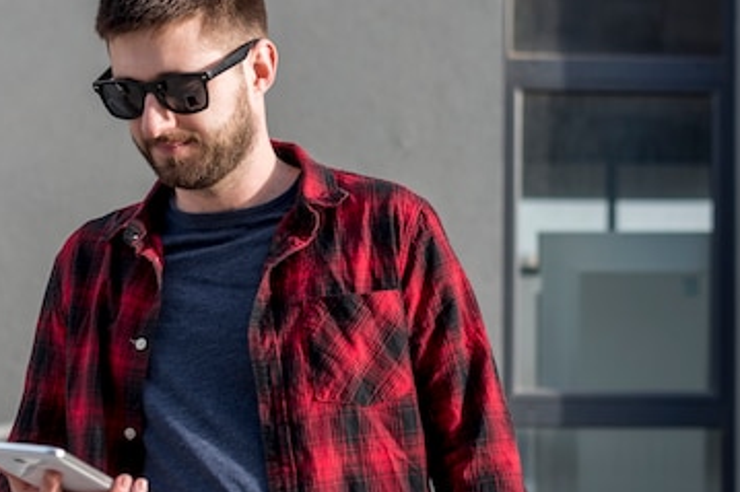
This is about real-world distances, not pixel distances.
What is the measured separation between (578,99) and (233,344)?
208 inches

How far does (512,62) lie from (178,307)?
5.17 m

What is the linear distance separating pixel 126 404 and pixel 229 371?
0.46 feet

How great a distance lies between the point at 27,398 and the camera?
2.26 meters

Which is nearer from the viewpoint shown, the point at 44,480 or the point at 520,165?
the point at 44,480

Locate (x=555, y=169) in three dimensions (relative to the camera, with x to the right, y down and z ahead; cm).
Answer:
(79, -33, 725)

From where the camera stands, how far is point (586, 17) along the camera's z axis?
284 inches

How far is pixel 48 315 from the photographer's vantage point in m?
2.27

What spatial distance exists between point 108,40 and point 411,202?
44 centimetres

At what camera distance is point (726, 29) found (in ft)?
23.6

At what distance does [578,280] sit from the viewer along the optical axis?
286 inches

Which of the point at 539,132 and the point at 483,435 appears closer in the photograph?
the point at 483,435

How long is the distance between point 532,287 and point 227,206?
513 cm

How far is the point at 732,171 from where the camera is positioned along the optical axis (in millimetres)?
7189

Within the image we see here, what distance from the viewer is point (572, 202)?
726 cm

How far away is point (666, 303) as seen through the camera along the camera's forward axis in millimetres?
7263

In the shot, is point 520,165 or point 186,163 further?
point 520,165

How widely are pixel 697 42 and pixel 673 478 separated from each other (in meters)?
1.86

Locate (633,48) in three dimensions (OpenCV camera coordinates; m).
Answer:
(1.12, -0.84, 7.22)

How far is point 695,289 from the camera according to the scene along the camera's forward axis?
724 centimetres

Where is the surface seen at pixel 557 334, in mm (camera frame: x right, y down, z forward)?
(804, 380, 7253)
